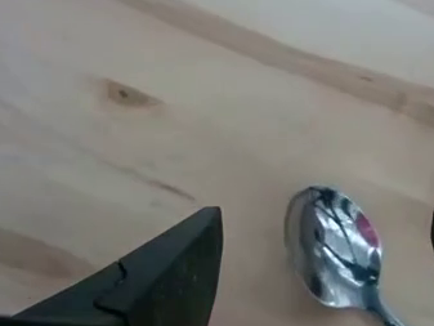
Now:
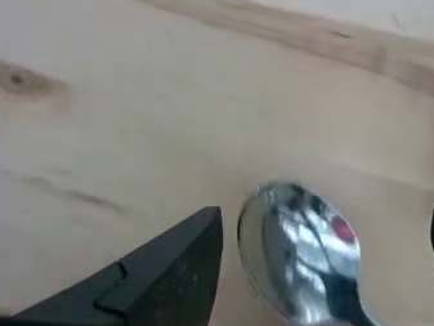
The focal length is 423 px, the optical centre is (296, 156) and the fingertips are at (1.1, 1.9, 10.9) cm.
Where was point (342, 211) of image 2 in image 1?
[366, 213]
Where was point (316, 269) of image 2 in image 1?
[341, 257]
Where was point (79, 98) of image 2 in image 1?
[168, 112]
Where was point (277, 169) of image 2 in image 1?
[316, 179]
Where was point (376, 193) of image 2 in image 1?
[395, 204]
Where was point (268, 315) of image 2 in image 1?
[301, 293]
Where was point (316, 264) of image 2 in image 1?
[341, 253]
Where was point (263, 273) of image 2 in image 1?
[301, 254]
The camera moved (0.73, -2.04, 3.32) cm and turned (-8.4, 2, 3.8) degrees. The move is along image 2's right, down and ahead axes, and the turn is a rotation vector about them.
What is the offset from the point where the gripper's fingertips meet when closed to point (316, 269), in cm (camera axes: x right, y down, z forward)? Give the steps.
Match in image 1: (341, 257)
Lens distortion: small
With the camera's turn undone = (341, 257) rotated by (8.4, -2, -3.8) degrees = (330, 190)
Disparity in y = 190 - 269 = -79 px
Pixels from centre = 190 - 156 = 34 px
Depth = (focal length * move down - pixels from centre * move ahead) / disparity = (423 * (-2.04) - 34 * 3.32) / (-79) = (-862.92 - 112.88) / (-79) = -975.8 / (-79) = 12.4 cm
Right of the camera = (x - centre x) * depth / focal length = (316 - 296) * 12.4 / 423 = 0.6 cm
Down from the camera = (y - centre y) * depth / focal length = (269 - 156) * 12.4 / 423 = 3.3 cm
Offset = (right, down, depth) - fingertips = (0.6, 3.3, 12.4) - (1.1, 1.9, 10.9) = (-0.5, 1.4, 1.5) cm
Would closing now pinch that exact spot? no
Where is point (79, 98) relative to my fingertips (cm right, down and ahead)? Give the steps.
Match in image 1: (168, 112)
Lens distortion: small
With the camera's turn undone = (168, 112) rotated by (8.4, -2, -3.8) degrees = (143, 57)
Disparity in x = 143 - 79 = 64 px
Pixels from centre = 143 - 296 = -153 px
Depth = (focal length * move right - pixels from centre * move ahead) / disparity = (423 * 0.73 - (-153) * 3.32) / 64 = (308.79 - (-507.96)) / 64 = 816.75 / 64 = 12.8 cm
Right of the camera = (x - centre x) * depth / focal length = (79 - 296) * 12.8 / 423 = -6.6 cm
Down from the camera = (y - centre y) * depth / focal length = (98 - 156) * 12.8 / 423 = -1.8 cm
Offset = (right, down, depth) - fingertips = (-6.6, -1.8, 12.8) - (1.1, 1.9, 10.9) = (-7.7, -3.7, 1.9) cm
Would closing now pinch that exact spot? no
